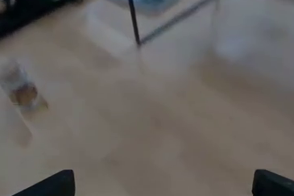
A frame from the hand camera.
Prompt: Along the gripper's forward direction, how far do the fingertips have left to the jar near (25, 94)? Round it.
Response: 27 centimeters from the fingertips.

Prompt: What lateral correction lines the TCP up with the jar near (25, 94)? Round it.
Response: My estimate is 17 centimeters to the left.

